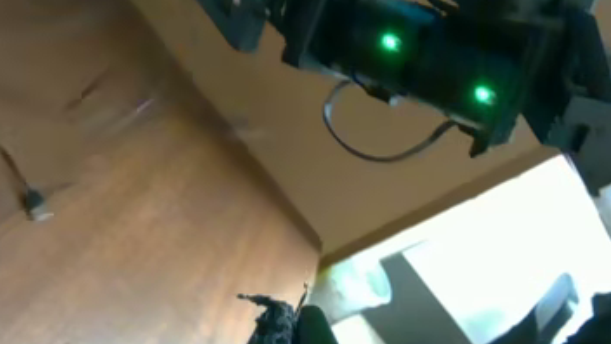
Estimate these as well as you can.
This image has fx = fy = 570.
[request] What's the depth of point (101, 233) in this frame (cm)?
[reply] Estimated at 61.8 centimeters.
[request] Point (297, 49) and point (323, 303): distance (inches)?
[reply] I get 90.2 inches.
